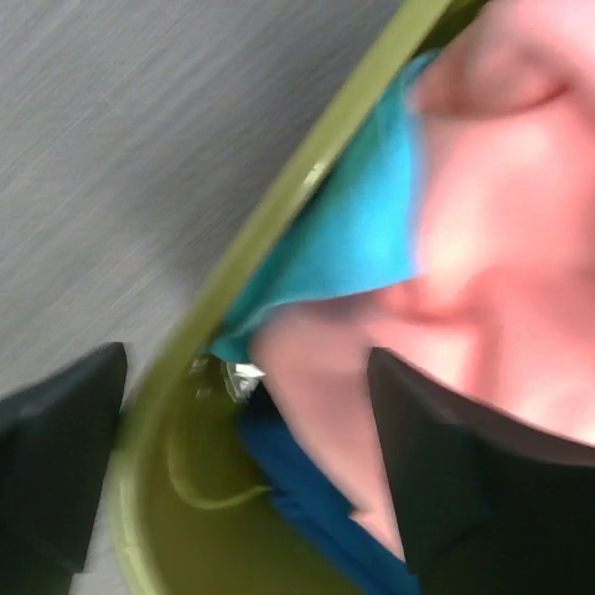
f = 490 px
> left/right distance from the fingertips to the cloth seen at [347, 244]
3.0 centimetres to the right.
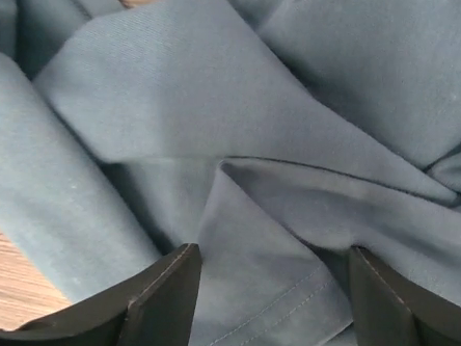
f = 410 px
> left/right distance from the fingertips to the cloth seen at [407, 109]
4.4 centimetres to the right.
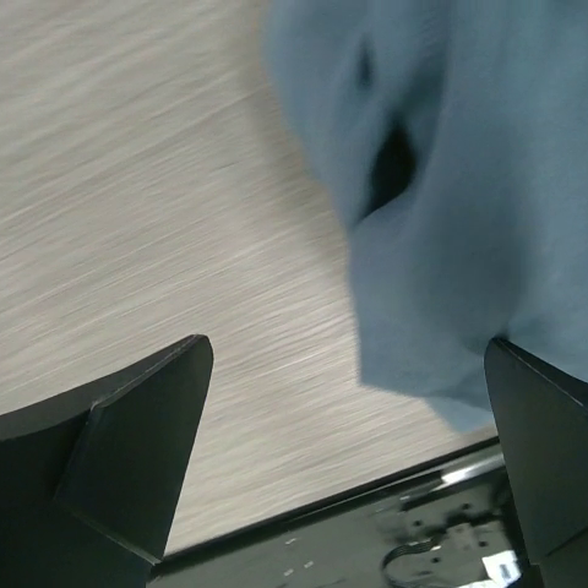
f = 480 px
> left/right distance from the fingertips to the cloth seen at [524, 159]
4.2 centimetres to the right.
